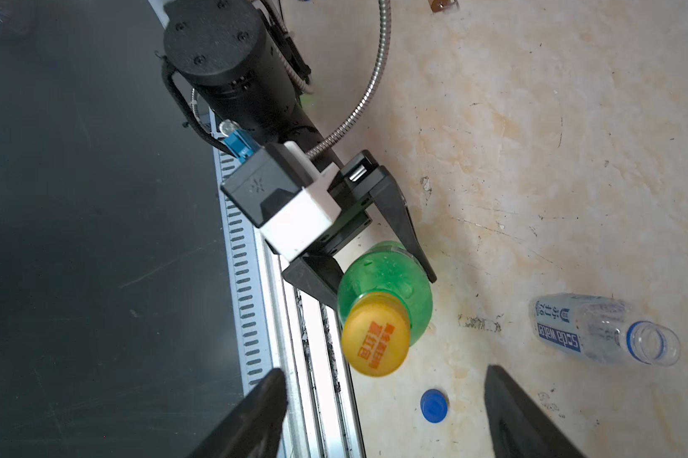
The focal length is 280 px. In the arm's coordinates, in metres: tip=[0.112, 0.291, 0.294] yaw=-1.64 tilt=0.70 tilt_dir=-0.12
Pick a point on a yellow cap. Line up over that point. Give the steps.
Yellow cap: pixel (376, 339)
Going straight down, the gripper lands at: (384, 360)
Error right in the image ≈ -0.004 m
Error up in the image ≈ 0.010 m
Image right, in the arm's axes = (cos(yaw), sin(yaw)) = (cos(-1.64), sin(-1.64)) = (-0.069, -0.998)
Image up, in the arm's axes = (-sin(yaw), cos(yaw)) = (0.998, -0.069)
Move = error right × image right + error up × image up = -0.004 × (-0.069, -0.998) + 0.010 × (0.998, -0.069) = (0.010, 0.003) m
New position = tip + move = (0.112, 0.291) + (0.010, 0.003) = (0.122, 0.294) m
Length of the move = √(0.010² + 0.003²) = 0.010 m
Lined up already (within 0.02 m)? 0.010 < 0.02, so yes
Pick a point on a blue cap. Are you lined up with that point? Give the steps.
Blue cap: pixel (433, 406)
Going straight down, the gripper lands at: (384, 360)
Error right in the image ≈ 0.066 m
Error up in the image ≈ -0.090 m
Image right, in the arm's axes = (cos(yaw), sin(yaw)) = (cos(-1.64), sin(-1.64)) = (-0.069, -0.998)
Image up, in the arm's axes = (-sin(yaw), cos(yaw)) = (0.998, -0.069)
Move = error right × image right + error up × image up = 0.066 × (-0.069, -0.998) + (-0.090) × (0.998, -0.069) = (-0.094, -0.060) m
New position = tip + move = (0.112, 0.291) + (-0.094, -0.060) = (0.018, 0.231) m
Length of the move = √((-0.094)² + (-0.060)²) = 0.112 m
Lined up (within 0.02 m)? 0.112 ≥ 0.02, so no
